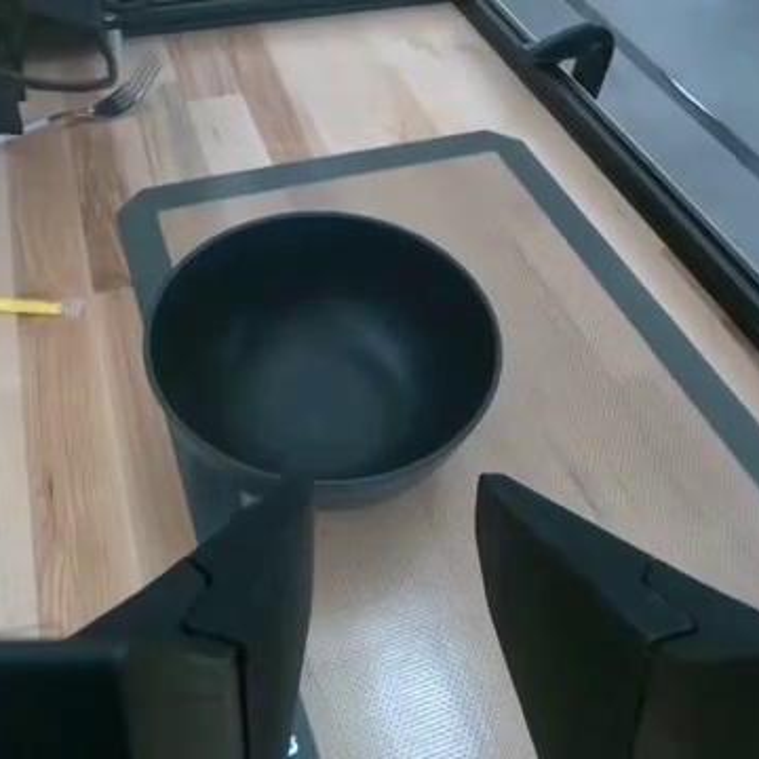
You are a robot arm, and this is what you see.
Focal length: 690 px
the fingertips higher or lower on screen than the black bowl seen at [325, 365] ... lower
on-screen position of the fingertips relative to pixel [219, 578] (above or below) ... above
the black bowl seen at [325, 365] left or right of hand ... left
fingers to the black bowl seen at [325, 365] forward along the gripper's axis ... 229 mm
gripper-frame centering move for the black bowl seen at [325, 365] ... left by 14 mm and down by 56 mm
